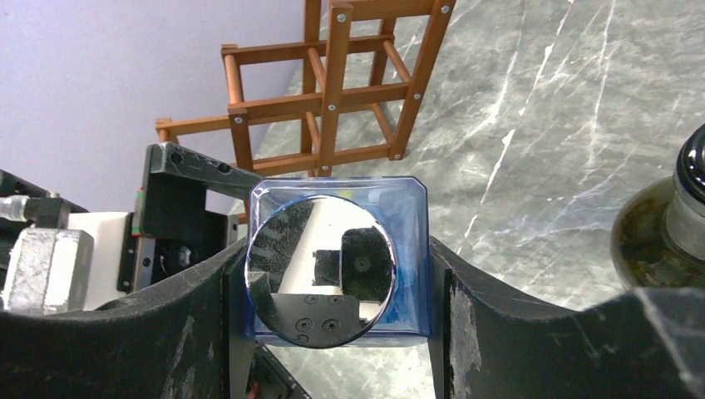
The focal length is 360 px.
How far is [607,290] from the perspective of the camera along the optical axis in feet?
1.09

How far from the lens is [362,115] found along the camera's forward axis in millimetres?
606

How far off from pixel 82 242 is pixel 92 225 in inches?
0.96

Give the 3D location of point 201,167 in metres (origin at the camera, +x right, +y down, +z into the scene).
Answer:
(-0.106, -0.020, 0.241)

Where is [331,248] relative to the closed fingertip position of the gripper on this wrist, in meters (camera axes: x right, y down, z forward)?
(-0.002, -0.004, -0.046)

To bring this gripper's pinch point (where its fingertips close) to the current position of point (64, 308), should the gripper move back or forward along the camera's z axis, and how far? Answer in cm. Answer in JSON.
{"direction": "forward", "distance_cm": 1.9}

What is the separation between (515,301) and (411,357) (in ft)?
1.27

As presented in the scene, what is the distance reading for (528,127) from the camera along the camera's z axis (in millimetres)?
425

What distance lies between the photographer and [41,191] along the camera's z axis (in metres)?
0.24

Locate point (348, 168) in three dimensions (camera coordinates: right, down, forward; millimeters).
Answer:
(-17, -48, 586)

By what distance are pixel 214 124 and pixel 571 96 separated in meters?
0.46

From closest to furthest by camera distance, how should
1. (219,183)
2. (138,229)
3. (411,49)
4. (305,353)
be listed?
(138,229), (219,183), (305,353), (411,49)

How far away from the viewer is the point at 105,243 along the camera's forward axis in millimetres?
205

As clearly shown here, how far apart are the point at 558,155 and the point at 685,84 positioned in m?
0.12

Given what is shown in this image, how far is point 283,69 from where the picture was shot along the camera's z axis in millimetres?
779

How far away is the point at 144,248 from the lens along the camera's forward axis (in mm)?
222

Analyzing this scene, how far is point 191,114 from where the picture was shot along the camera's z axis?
683 mm

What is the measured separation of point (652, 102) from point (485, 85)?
7.19 inches

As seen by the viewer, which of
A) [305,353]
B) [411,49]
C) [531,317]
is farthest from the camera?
[411,49]

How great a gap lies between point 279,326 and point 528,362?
0.07m

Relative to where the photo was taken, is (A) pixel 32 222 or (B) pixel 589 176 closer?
(A) pixel 32 222

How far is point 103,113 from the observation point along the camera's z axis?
0.59 m

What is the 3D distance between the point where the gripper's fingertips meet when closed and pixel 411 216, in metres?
0.04

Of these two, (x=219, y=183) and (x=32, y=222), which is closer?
(x=32, y=222)

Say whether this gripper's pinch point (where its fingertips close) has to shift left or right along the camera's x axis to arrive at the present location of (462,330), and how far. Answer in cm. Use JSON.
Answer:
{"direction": "right", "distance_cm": 3.1}

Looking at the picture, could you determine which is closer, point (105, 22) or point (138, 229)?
point (138, 229)

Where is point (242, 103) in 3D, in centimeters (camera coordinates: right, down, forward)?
(-12.7, -10.3, 39.1)
